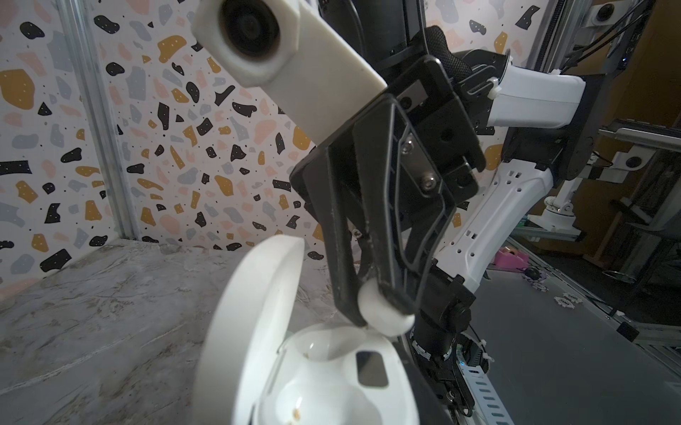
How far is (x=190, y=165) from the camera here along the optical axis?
0.642 meters

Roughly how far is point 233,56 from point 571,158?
427 mm

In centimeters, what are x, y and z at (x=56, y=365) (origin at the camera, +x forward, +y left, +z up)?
(33.6, 39.6, -18.6)

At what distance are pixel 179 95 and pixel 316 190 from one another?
2.167 ft

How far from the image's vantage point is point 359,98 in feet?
0.403

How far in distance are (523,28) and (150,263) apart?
3.233 ft

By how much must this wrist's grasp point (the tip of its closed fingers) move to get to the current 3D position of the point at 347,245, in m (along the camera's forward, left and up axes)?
(0.001, -0.005, 0.043)

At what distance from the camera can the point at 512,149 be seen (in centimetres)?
37.3

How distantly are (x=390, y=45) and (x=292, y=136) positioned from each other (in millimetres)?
493

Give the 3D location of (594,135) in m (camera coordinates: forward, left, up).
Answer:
(0.325, -0.353, 0.113)

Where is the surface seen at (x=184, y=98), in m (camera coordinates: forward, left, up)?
(0.586, 0.373, 0.290)

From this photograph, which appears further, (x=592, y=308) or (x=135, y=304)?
(x=592, y=308)

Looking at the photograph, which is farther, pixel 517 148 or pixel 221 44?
pixel 517 148

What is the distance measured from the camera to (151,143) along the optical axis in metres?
0.619

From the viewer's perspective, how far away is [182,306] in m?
0.458

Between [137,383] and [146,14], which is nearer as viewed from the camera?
[137,383]

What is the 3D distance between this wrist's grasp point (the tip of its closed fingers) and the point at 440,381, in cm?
36.2

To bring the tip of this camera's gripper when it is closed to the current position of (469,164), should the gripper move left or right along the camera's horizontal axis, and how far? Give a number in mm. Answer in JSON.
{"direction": "right", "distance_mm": 74}

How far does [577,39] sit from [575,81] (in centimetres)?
34.1

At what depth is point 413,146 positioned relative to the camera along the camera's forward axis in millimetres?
112

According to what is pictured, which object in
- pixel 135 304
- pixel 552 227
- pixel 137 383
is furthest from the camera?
pixel 552 227

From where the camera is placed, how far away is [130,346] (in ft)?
1.229

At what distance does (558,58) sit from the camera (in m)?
0.504

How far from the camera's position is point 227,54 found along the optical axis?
0.094 metres

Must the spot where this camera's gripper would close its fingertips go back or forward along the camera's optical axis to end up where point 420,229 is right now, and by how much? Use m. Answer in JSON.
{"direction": "forward", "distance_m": 0.018}

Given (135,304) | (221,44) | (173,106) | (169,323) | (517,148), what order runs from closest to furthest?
(221,44)
(517,148)
(169,323)
(135,304)
(173,106)

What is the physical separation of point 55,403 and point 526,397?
65.7 centimetres
